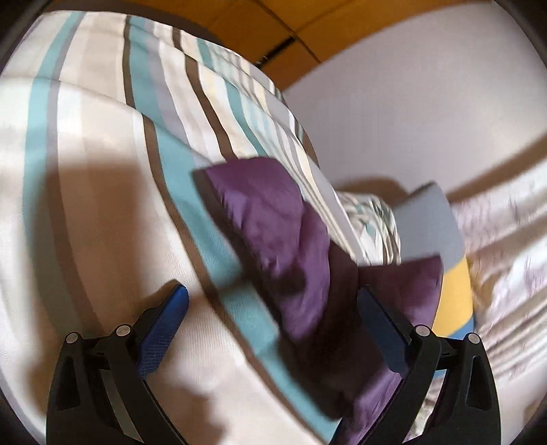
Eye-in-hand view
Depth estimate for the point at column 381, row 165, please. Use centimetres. Estimated at 101.9 centimetres.
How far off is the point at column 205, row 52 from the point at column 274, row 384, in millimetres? Just about 378 millimetres.
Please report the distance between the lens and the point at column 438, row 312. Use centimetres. That's 71.3 centimetres.
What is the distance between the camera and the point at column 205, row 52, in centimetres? Estimated at 21.0 centimetres.
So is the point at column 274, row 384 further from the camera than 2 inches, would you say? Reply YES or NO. YES
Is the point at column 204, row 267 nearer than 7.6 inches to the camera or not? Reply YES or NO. YES
